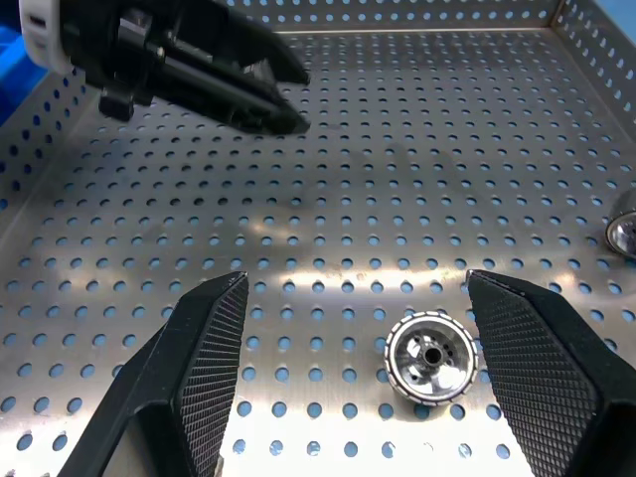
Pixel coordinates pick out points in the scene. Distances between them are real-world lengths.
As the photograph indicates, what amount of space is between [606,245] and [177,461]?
270 mm

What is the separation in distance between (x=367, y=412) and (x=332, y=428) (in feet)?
0.06

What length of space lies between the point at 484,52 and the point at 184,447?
42.8 centimetres

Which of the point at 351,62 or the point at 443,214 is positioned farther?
the point at 351,62

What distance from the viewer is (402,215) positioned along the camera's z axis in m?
0.25

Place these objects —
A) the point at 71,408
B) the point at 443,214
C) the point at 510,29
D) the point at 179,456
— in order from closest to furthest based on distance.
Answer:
the point at 179,456 → the point at 71,408 → the point at 443,214 → the point at 510,29

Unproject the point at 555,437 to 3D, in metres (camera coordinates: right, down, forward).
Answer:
(0.042, 0.034, 0.067)

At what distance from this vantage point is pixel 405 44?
396 millimetres

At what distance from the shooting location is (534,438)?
0.243ft

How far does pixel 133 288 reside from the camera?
0.22 meters

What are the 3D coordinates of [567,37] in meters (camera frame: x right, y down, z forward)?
(0.243, -0.191, 0.369)

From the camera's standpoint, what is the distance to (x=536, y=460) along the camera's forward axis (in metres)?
0.07

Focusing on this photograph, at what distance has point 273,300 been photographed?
217 mm

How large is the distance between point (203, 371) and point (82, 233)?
0.732ft

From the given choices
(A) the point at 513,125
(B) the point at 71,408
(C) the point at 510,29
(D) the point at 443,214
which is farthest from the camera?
(C) the point at 510,29

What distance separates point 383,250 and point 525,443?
16.4 centimetres

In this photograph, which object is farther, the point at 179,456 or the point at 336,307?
the point at 336,307

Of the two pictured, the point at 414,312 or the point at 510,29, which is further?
the point at 510,29

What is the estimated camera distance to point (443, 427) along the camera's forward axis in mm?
175

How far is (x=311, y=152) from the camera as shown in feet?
0.97

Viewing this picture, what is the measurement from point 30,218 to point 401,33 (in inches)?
14.83

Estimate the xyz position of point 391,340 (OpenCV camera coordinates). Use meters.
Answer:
(0.035, 0.046, 0.175)

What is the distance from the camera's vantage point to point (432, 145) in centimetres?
29.9
